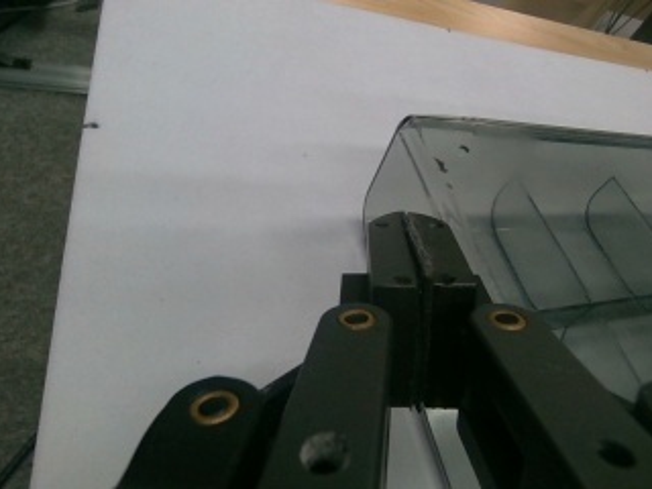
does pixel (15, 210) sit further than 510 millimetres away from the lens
Yes.
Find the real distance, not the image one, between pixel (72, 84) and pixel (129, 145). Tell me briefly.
Straight line: 1150 millimetres.
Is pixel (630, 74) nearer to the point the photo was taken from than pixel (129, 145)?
No.
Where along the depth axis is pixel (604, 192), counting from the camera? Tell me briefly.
Roughly 194 millimetres from the viewpoint.
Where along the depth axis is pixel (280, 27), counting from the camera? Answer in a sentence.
The depth is 238 millimetres.
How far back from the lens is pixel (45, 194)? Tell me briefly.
Maybe 939 millimetres.
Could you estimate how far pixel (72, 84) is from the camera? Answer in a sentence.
It's about 1116 millimetres away.
